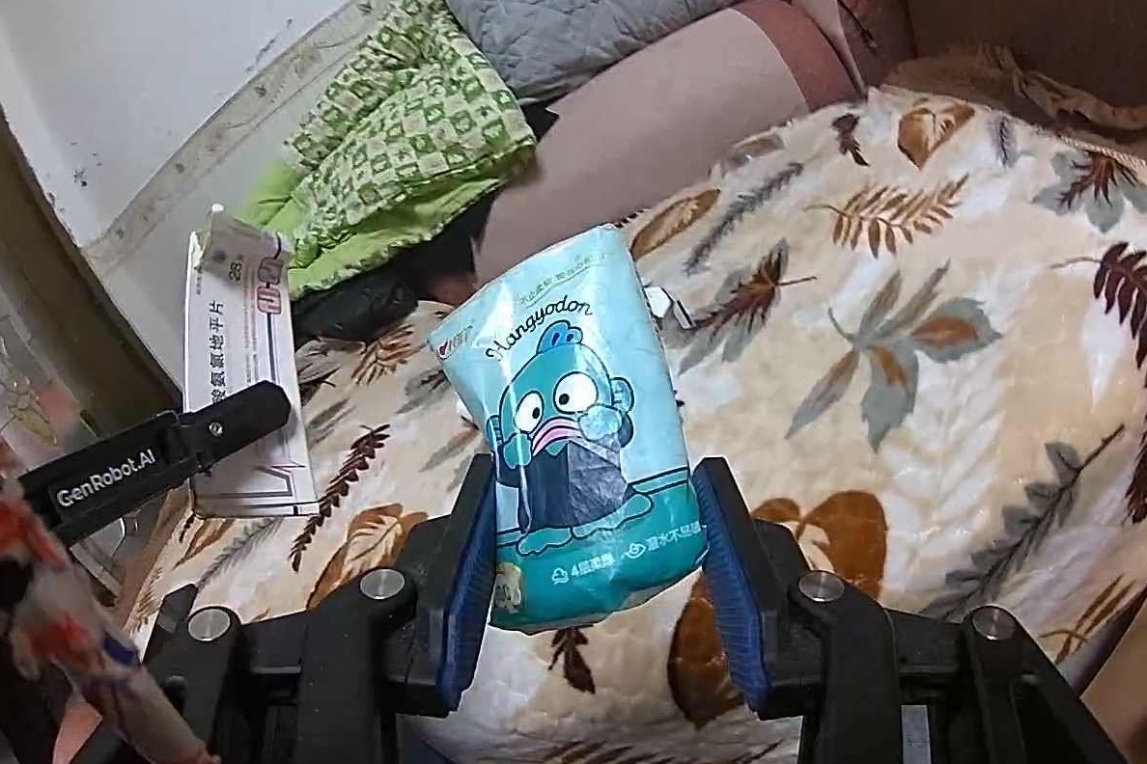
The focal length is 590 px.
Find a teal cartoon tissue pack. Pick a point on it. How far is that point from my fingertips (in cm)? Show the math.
Where the fingertips would meet: pixel (599, 482), depth: about 12.9 cm
Teal cartoon tissue pack: pixel (583, 444), depth: about 10.7 cm
Ahead = object depth - fingertip depth = 10.7 - 12.9 = -2.2 cm
Right of the fingertips: about -0.3 cm
Down from the fingertips: about -1.4 cm
Total distance = sqrt(ahead^2 + right^2 + down^2) = sqrt((-2.2)^2 + (-0.3)^2 + (-1.4)^2) = 2.6 cm
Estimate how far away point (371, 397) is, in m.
0.78
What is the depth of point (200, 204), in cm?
116.3
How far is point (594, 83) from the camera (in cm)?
93.7
